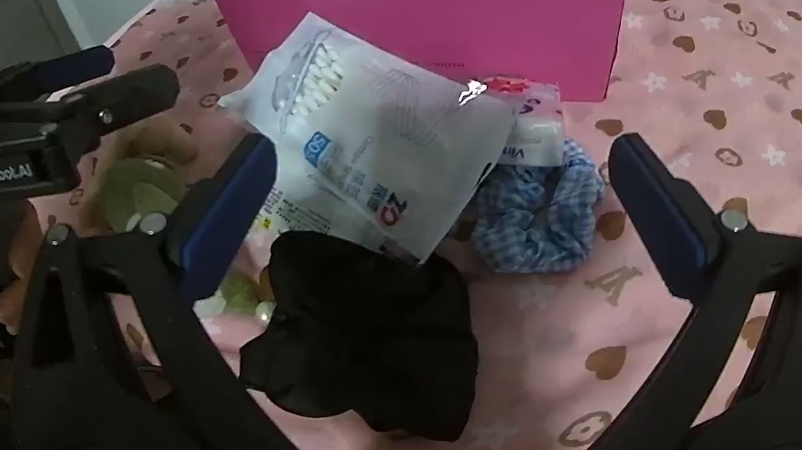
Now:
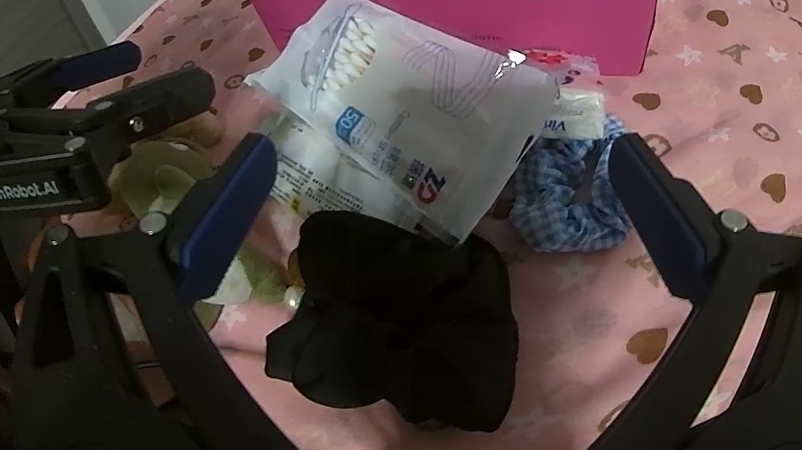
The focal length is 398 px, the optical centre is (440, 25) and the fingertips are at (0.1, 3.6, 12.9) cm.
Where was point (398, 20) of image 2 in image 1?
[365, 48]
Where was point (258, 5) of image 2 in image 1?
[232, 26]
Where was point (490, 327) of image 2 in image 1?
[451, 343]
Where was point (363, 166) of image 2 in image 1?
[329, 188]
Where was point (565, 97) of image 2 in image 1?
[523, 126]
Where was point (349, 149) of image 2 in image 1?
[317, 171]
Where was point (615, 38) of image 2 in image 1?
[578, 66]
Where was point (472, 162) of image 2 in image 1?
[433, 187]
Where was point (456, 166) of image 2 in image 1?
[417, 191]
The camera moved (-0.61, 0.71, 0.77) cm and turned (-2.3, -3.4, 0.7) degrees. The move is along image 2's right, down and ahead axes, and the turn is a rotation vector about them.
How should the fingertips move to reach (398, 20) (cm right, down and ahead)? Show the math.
In image 1: (365, 48)
Lens distortion: small
Corrected for the turn = (365, 48) rotated by (2.3, 3.4, -0.7) degrees = (389, 33)
Shift in y = 33 − 20 = 13 px
Pixels from centre = 33 − 25 = 8 px
Depth = (focal length × move down − pixels from centre × move ahead) / shift = (398 × 0.71 − 8 × 0.77) / 13 = (282.58 − 6.16) / 13 = 276.42 / 13 = 21.3 cm
Right of the camera = (x − centre x) × depth / focal length = (398 − 440) × 21.3 / 398 = -2.2 cm
Down from the camera = (y − centre y) × depth / focal length = (20 − 25) × 21.3 / 398 = -0.3 cm
From the fingertips = (right, down, depth) − fingertips = (-2.2, -0.3, 21.3) − (0.1, 3.6, 12.9) = (-2.3, -3.9, 8.4) cm
Is that point where the fingertips would close? no
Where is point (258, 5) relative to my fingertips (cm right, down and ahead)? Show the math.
In image 1: (232, 26)
Lens distortion: too large to triangulate
Estimated depth ≈ 29.3 cm
Right of the camera ≈ -14.5 cm
Down from the camera ≈ -1.6 cm
From the fingertips = (right, down, depth) − fingertips = (-14.5, -1.6, 29.3) − (0.1, 3.6, 12.9) = (-14.6, -5.2, 16.4) cm
Is that point where the fingertips would close? no
